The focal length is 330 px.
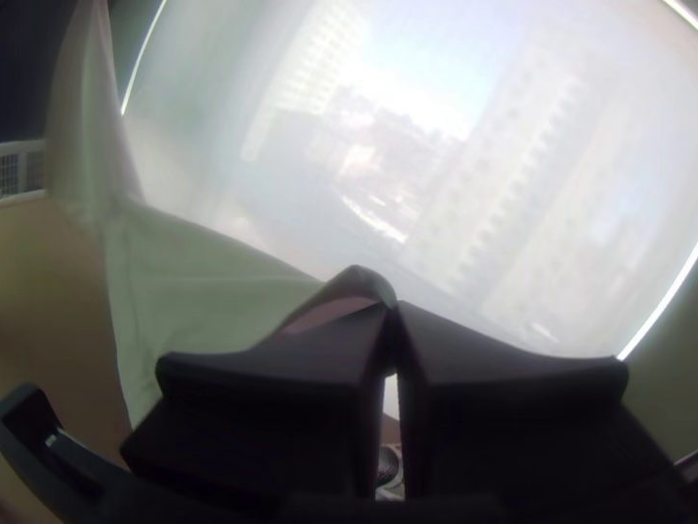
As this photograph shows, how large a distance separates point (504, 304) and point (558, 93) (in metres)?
0.500

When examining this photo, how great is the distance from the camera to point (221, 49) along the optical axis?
0.810 meters

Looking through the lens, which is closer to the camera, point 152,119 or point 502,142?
point 502,142

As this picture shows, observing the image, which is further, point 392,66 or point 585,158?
point 392,66

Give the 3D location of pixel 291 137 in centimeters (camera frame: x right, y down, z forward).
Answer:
(-15.4, -31.4, 80.5)

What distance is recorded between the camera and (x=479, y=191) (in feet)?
2.198

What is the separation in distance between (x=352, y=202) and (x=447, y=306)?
0.339m

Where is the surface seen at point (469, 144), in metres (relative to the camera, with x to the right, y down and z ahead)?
(0.256, -0.251, 0.648)

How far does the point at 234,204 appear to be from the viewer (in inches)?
36.92

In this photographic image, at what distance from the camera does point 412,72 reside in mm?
645

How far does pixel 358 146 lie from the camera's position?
0.745 meters

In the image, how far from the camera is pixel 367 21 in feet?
2.109

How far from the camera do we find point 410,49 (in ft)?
2.065

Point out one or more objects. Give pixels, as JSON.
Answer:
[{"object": "shirt", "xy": [208, 292]}]

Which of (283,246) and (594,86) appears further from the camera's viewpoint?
(283,246)

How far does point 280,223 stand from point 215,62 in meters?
0.547

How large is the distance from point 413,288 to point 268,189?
46.4 centimetres

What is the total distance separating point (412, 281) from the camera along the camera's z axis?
79.3 cm
